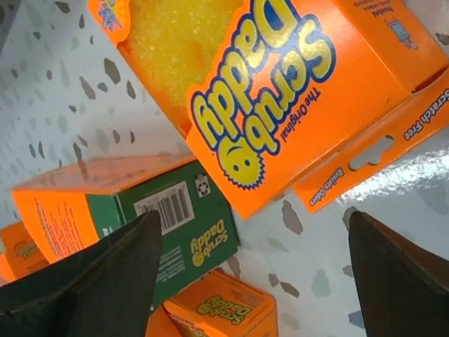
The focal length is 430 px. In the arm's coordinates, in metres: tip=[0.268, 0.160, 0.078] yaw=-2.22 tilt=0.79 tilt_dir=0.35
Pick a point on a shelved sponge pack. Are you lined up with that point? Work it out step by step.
Shelved sponge pack: at (280, 53)
Spot straight below the gripper: (355, 156)
Offset right in the picture ≈ -0.012 m
Offset up in the picture ≈ 0.052 m
Picture right, in the arm's axes = (cos(yaw), sin(yaw)) = (cos(-2.22), sin(-2.22)) = (-0.605, -0.797)
Picture up, in the arm's axes = (-sin(yaw), cos(yaw)) = (0.797, -0.605)
Move = offset right × picture right + offset up × picture up = -0.012 × (-0.605, -0.797) + 0.052 × (0.797, -0.605) = (0.049, -0.022) m
New position = tip + move = (0.268, 0.160) + (0.049, -0.022) = (0.317, 0.138) m
Length of the move = √(0.049² + (-0.022)²) = 0.054 m
Lined up (within 0.02 m)? 0.054 ≥ 0.02, so no
